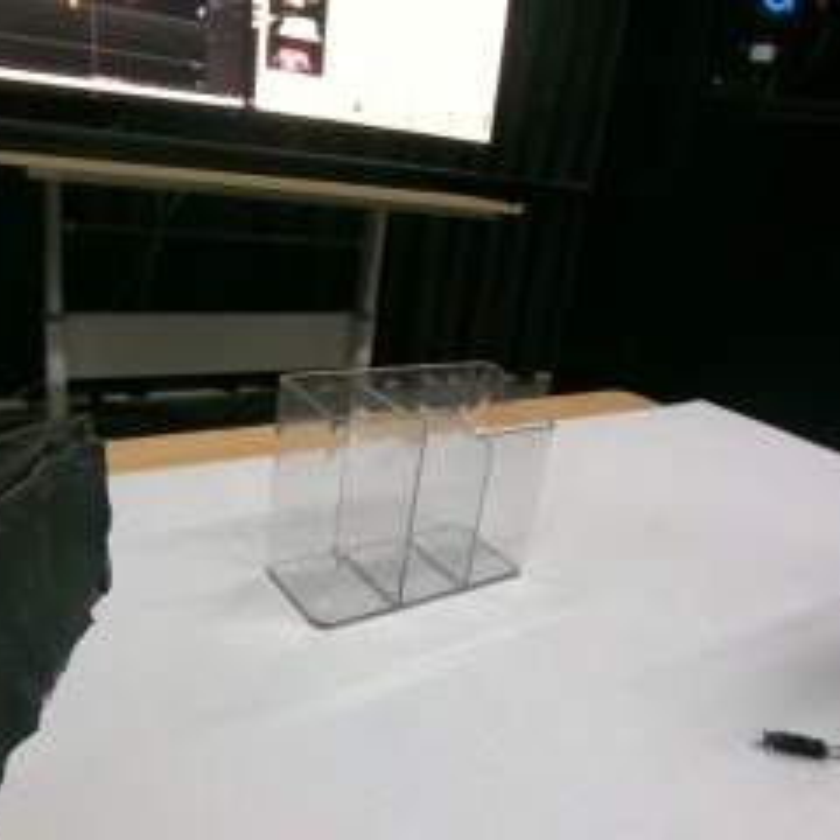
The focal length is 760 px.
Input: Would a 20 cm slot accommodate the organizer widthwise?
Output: yep
